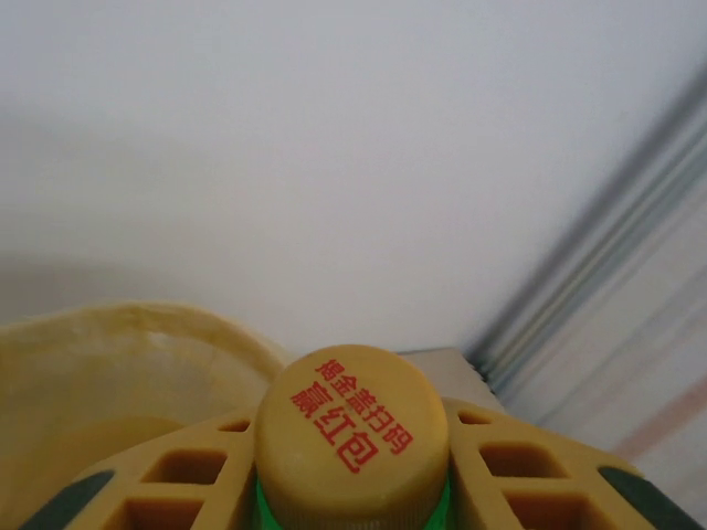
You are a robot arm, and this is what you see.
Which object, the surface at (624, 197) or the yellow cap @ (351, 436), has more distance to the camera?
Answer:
The surface at (624, 197)
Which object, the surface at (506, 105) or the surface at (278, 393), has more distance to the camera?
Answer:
The surface at (506, 105)
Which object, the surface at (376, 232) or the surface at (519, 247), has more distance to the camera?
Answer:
The surface at (519, 247)
